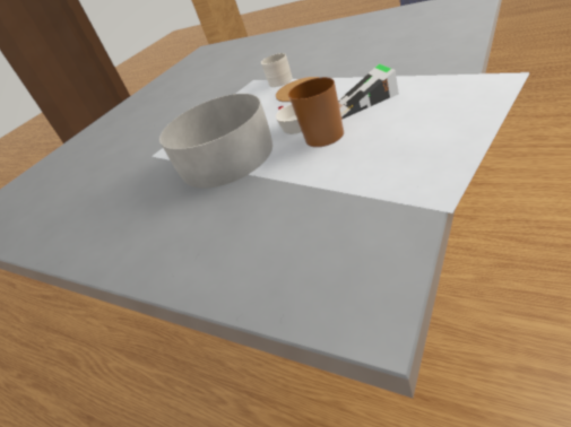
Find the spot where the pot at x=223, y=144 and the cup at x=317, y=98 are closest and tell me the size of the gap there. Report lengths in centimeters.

4.4 centimeters

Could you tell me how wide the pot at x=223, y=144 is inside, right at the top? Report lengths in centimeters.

16.0 centimeters

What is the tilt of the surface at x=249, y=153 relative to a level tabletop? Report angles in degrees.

86°

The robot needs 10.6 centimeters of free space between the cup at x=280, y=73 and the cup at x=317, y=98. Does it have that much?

yes

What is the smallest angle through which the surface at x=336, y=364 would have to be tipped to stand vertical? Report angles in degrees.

1°

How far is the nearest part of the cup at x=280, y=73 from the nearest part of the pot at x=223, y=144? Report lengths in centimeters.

17.6 centimeters

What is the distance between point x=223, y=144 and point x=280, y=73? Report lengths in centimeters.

33.0 centimeters

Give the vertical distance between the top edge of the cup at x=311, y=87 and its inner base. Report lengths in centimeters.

7.7 centimeters

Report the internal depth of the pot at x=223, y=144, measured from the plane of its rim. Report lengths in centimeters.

7.0 centimeters

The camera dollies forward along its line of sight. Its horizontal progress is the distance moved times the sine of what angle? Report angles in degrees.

53°

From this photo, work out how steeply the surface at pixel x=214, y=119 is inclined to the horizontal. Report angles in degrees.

87°

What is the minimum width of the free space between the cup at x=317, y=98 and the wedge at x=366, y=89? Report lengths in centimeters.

0.9 centimeters

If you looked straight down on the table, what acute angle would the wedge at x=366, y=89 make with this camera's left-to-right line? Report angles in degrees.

19°

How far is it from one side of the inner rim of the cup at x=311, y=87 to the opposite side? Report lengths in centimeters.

6.4 centimeters

